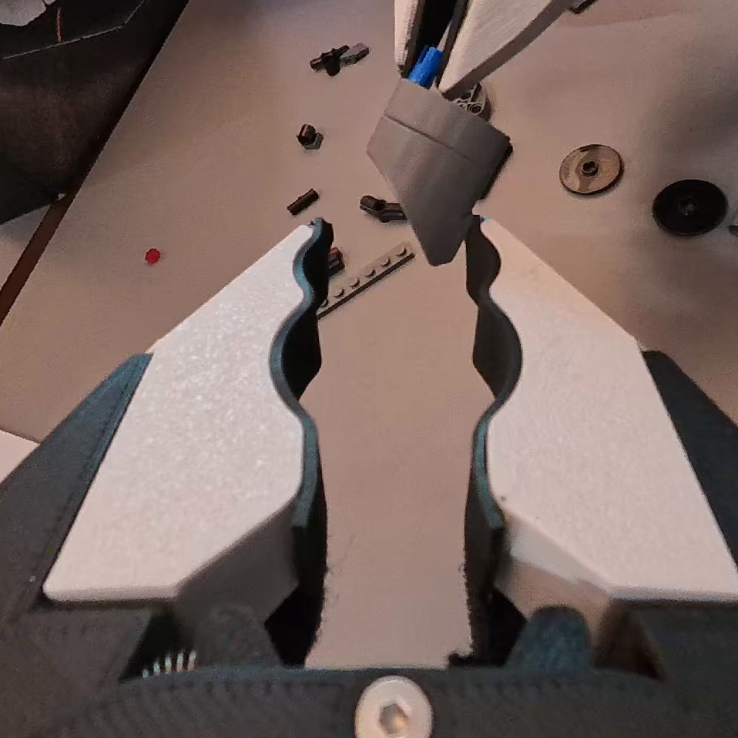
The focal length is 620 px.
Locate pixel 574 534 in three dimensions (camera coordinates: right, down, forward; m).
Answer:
(0.023, 0.017, 0.069)

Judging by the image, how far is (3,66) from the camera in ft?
1.154

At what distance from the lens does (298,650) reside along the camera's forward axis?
222 millimetres

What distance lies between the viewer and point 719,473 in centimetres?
7.5

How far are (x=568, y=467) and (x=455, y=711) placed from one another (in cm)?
3.2

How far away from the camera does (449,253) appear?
0.126 m

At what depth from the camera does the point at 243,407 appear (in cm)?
8.6

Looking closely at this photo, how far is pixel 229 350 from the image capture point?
96mm

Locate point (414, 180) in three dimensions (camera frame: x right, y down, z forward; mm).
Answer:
(9, -38, 118)

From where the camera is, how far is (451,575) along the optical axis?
0.210m

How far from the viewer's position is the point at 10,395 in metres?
0.345

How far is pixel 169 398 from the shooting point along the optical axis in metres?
0.088

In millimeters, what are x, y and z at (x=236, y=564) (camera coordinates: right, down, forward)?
(-14, 20, 70)
